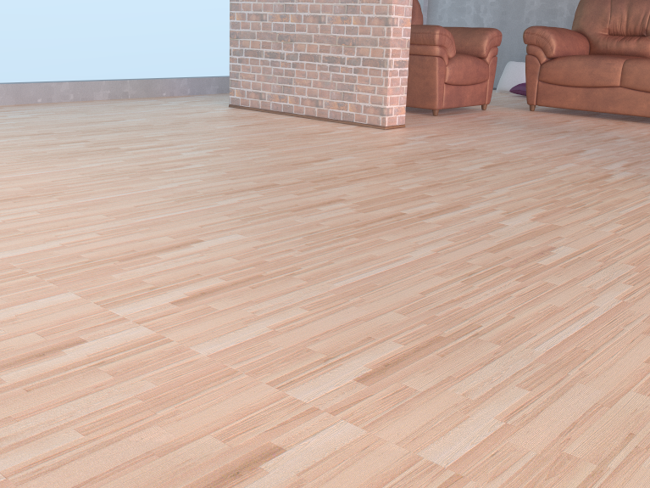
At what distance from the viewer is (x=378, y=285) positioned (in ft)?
5.90

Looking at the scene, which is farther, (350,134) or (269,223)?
(350,134)

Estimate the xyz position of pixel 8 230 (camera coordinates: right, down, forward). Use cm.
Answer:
(-90, -4, 214)

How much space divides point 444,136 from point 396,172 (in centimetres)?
126

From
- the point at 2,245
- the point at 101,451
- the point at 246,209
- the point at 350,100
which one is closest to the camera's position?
the point at 101,451

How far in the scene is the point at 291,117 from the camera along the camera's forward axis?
4945 mm

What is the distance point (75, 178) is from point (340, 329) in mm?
1689

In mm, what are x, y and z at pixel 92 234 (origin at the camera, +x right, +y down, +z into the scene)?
(-655, -27, 2128)

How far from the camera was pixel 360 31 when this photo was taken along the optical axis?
4.51 metres

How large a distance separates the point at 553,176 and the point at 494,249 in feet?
4.11

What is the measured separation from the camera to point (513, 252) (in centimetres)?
211

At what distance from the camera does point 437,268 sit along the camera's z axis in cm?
194

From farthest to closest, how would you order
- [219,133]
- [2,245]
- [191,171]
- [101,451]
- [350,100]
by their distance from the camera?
[350,100]
[219,133]
[191,171]
[2,245]
[101,451]

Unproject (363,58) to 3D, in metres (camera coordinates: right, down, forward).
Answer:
(0.24, -1.13, 4.53)

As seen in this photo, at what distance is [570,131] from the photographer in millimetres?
4800

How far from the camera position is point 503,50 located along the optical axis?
25.7 ft

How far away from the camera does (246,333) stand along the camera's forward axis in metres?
1.49

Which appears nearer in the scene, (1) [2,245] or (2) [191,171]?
(1) [2,245]

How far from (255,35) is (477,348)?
4.06 m

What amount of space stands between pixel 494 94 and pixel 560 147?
3.43 metres

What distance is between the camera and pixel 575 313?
1.66 metres

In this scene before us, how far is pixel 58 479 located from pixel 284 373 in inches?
17.2

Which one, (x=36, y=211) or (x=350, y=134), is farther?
(x=350, y=134)
